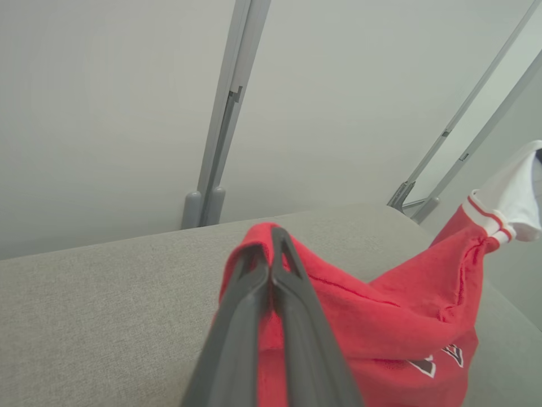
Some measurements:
1. Is the point at x=488, y=381 set back farther from the camera than the point at x=56, y=122? True or false?
False.
2. Of the two, the point at x=323, y=200 and the point at x=138, y=38, which one is farther back?
point at x=323, y=200
3. Distance, the point at x=524, y=188 to the point at x=138, y=38? In centimetres, please. Roughly is fine.
53
4. Tell me the distance between the point at x=4, y=37 and the point at x=539, y=59. In centimetres, please. Roughly is fine.
145
